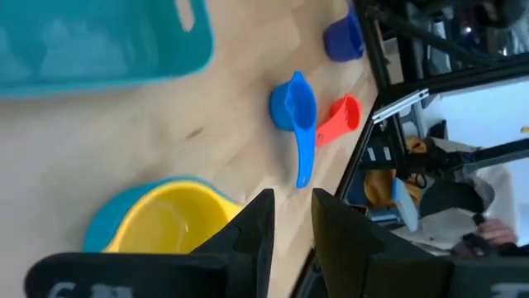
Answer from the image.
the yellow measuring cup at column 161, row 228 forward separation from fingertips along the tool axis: 0.074 m
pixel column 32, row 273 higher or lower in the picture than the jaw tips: lower
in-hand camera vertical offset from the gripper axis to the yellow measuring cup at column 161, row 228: 0.067 m down
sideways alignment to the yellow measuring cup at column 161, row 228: 0.090 m to the left
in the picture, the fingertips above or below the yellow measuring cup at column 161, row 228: above
